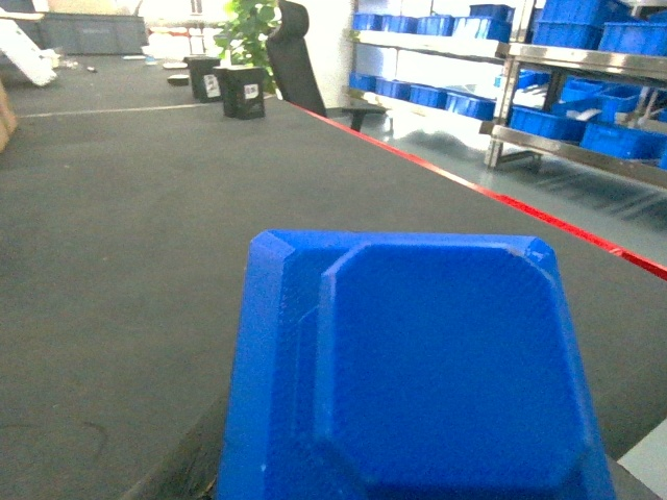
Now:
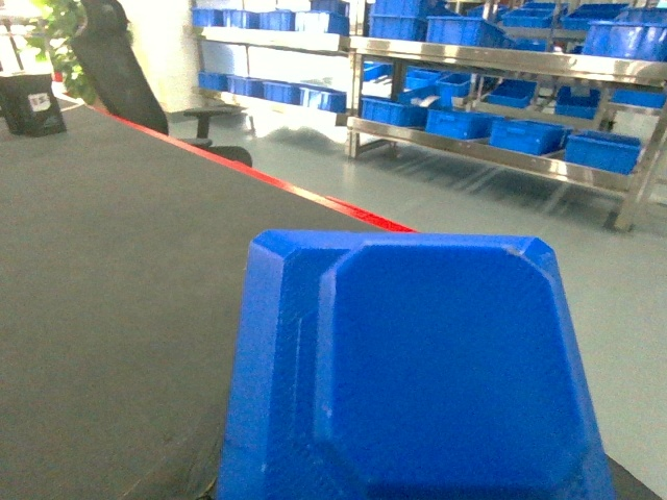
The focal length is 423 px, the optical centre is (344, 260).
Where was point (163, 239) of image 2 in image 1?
[360, 211]
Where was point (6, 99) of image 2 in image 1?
[228, 87]
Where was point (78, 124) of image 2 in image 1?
[275, 112]
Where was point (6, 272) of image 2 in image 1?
[248, 220]
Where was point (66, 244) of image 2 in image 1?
[285, 205]
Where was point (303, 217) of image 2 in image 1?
[482, 209]
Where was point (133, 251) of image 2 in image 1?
[339, 218]
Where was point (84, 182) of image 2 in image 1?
[287, 159]
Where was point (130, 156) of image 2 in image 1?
[319, 142]
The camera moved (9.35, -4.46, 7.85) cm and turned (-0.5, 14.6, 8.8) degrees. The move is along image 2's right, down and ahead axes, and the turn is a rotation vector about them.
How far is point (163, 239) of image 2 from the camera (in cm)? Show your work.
Same point in image 1: (360, 211)
Lens distortion: small
Corrected for the turn = (360, 211) rotated by (0.5, -14.6, -8.8) degrees = (243, 212)
Disparity in x = 243 - 163 = 80 px
Pixels from centre = 243 - 344 = -101 px
Depth = (focal length * move right - pixels from centre * move ahead) / disparity = (423 * 9.35 - (-101) * 7.85) / 80 = (3955.05 - (-792.85)) / 80 = 4747.9 / 80 = 59.3 cm
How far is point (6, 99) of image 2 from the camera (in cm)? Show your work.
Same point in image 1: (228, 87)
Lens distortion: small
Corrected for the turn = (228, 87) rotated by (0.5, -14.6, -8.8) degrees = (70, 92)
Disparity in x = 70 - 6 = 64 px
Pixels from centre = 70 - 344 = -274 px
Depth = (focal length * move right - pixels from centre * move ahead) / disparity = (423 * 9.35 - (-274) * 7.85) / 64 = (3955.05 - (-2150.9)) / 64 = 6105.95 / 64 = 95.4 cm
